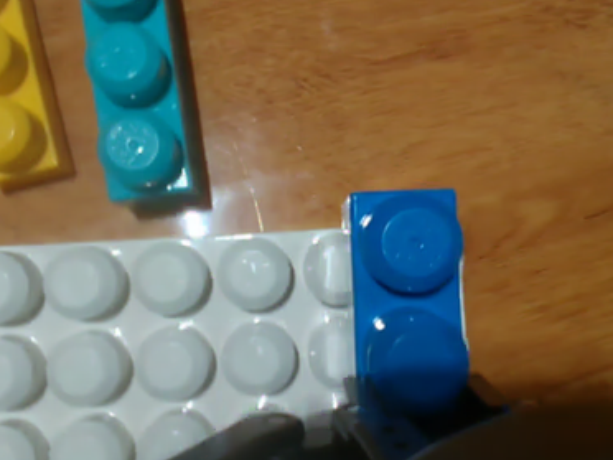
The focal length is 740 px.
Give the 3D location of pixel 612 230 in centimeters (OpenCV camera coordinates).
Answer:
(12.6, 0.0, 31.2)

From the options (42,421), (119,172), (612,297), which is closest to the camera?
(119,172)

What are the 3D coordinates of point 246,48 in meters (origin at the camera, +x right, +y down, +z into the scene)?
(-0.026, -0.077, 0.318)

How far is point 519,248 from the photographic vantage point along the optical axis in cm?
31.1

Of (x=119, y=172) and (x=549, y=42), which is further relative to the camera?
(x=549, y=42)

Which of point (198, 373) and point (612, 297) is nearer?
point (198, 373)

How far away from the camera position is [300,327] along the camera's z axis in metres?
0.281

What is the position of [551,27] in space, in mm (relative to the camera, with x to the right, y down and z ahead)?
(104, -86, 320)

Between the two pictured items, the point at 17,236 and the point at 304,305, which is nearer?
the point at 304,305

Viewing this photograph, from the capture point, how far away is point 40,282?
0.282 m

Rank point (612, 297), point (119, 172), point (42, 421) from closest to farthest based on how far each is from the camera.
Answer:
point (119, 172) → point (42, 421) → point (612, 297)

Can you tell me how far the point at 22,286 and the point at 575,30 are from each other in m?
0.247

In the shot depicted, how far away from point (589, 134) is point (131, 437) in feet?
0.727

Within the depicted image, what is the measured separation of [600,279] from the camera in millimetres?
310

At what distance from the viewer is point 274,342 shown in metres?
0.272

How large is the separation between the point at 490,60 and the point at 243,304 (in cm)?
14.9

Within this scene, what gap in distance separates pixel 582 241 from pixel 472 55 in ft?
0.297

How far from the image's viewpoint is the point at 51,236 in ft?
1.015

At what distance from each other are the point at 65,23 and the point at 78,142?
0.170 ft

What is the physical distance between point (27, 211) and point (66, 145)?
0.106 feet

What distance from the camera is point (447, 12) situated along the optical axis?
0.320 metres

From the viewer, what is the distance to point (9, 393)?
0.271m

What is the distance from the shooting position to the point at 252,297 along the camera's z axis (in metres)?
0.272
